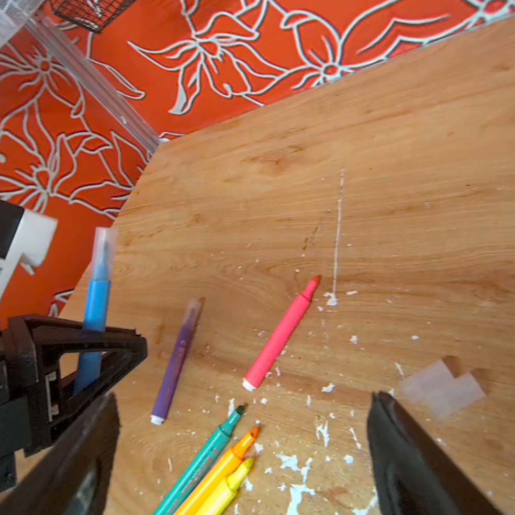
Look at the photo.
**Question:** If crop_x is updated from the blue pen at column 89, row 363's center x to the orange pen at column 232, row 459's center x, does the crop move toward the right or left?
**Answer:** right

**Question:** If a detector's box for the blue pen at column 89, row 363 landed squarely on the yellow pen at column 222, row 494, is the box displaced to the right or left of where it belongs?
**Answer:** right

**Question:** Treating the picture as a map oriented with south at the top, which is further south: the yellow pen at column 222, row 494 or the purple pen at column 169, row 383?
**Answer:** the purple pen

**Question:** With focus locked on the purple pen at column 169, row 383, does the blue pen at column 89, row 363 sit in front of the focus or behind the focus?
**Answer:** in front of the focus

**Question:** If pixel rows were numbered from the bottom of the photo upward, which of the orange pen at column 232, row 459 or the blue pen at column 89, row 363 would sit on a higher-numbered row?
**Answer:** the blue pen

